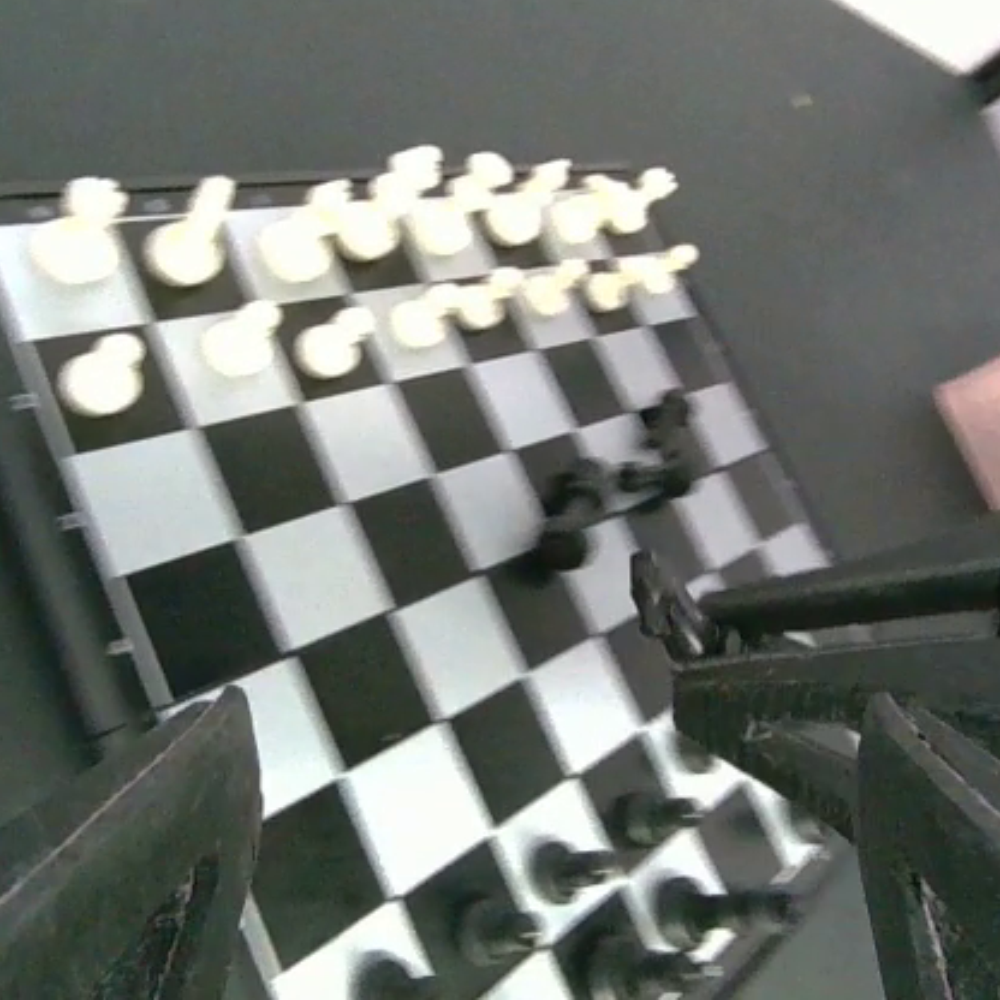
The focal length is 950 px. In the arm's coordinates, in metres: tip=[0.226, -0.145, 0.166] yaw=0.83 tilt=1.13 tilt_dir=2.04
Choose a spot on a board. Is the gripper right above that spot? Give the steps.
Board: at (292, 537)
Spot straight below the gripper: (123, 887)
Error right in the picture ≈ 0.018 m
Error up in the picture ≈ 0.084 m
Picture right, in the arm's axes = (cos(yaw), sin(yaw)) = (cos(0.83), sin(0.83)) = (0.675, 0.738)
Picture up, in the arm's axes = (-sin(yaw), cos(yaw)) = (-0.738, 0.675)
Move = error right × picture right + error up × picture up = 0.018 × (0.675, 0.738) + 0.084 × (-0.738, 0.675) = (-0.050, 0.070) m
Goal = tip + move = (0.226, -0.145) + (-0.050, 0.070) = (0.176, -0.075) m
Distance to move = √((-0.050)² + 0.070²) = 0.086 m
Lined up (within 0.02 m)? 0.086 ≥ 0.02, so no
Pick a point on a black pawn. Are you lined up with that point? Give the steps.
Black pawn: at (563, 873)
Spot straight below the gripper: (123, 887)
Error right in the picture ≈ 0.104 m
Error up in the picture ≈ 0.010 m
Picture right, in the arm's axes = (cos(yaw), sin(yaw)) = (cos(0.83), sin(0.83)) = (0.675, 0.738)
Picture up, in the arm's axes = (-sin(yaw), cos(yaw)) = (-0.738, 0.675)
Move = error right × picture right + error up × picture up = 0.104 × (0.675, 0.738) + 0.010 × (-0.738, 0.675) = (0.063, 0.084) m
Goal = tip + move = (0.226, -0.145) + (0.063, 0.084) = (0.289, -0.061) m
Distance to move = √(0.063² + 0.084²) = 0.105 m
Lined up (within 0.02 m)? 0.105 ≥ 0.02, so no
